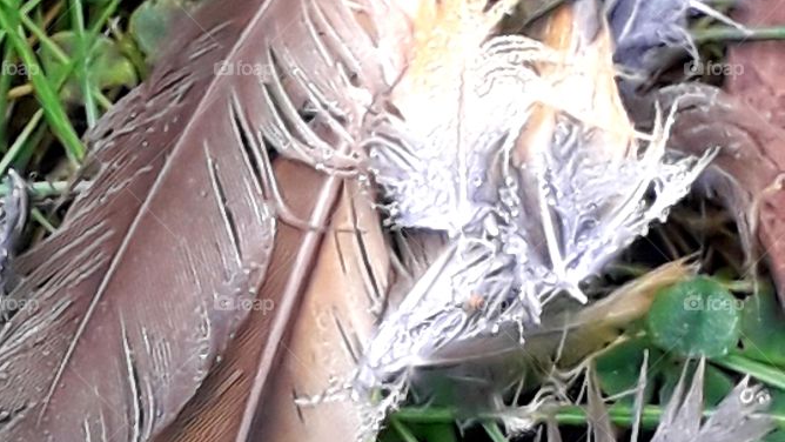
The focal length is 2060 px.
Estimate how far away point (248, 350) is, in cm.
26.0
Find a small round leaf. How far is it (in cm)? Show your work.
Position in the image: (695, 319)
Edge pixels: (649, 317), (737, 320)
Span in pixels = sqrt((737 - 649)**2 + (320 - 317)**2) = 88 px
True span ~ 1.1 cm
Depth = focal length * true span / span in pixels = 2060 * 1.1 / 88 = 25.8 cm
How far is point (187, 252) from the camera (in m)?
0.26
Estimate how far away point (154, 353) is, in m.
0.26
